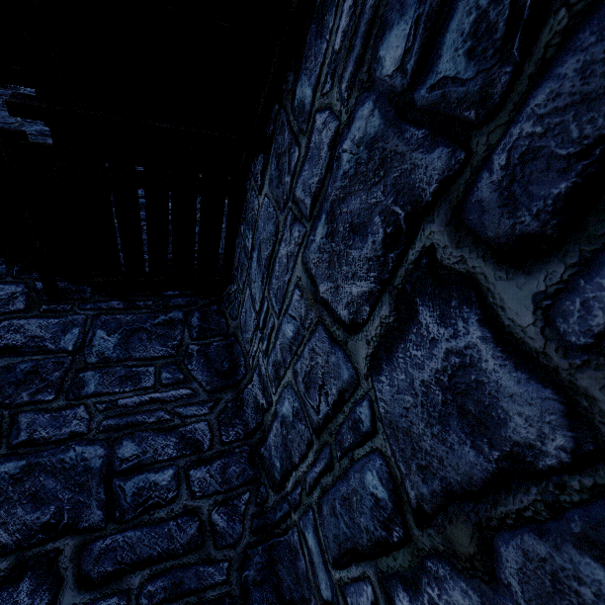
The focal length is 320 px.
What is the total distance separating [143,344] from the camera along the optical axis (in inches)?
160

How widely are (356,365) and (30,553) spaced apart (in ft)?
10.2

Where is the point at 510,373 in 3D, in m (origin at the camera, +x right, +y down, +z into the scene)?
(0.59, 0.20, 0.90)

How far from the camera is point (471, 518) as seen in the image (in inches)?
40.9

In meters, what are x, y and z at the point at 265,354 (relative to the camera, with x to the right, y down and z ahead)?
(-0.37, 0.51, 3.13)

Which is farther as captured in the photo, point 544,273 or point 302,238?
point 302,238

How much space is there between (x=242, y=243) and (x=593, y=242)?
3.44 meters

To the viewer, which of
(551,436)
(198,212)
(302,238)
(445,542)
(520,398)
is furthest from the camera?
(198,212)

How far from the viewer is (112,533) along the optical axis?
273 centimetres

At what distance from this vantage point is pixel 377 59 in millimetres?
1384

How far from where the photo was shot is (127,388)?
3614 mm

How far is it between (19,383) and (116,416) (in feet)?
3.54

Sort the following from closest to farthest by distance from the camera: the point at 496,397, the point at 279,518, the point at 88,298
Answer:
the point at 496,397, the point at 279,518, the point at 88,298

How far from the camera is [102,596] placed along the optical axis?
8.07 feet

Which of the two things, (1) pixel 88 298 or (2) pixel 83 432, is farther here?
(1) pixel 88 298

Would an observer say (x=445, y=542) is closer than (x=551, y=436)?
No

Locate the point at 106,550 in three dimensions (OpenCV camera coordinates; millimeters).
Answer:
(-1648, 2081, 2646)

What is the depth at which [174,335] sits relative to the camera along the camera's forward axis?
4271 mm

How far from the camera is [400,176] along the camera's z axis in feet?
4.19

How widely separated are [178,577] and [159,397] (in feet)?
5.52

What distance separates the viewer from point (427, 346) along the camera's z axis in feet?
3.88

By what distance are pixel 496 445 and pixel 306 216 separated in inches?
64.2

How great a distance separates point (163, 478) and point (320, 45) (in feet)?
12.3
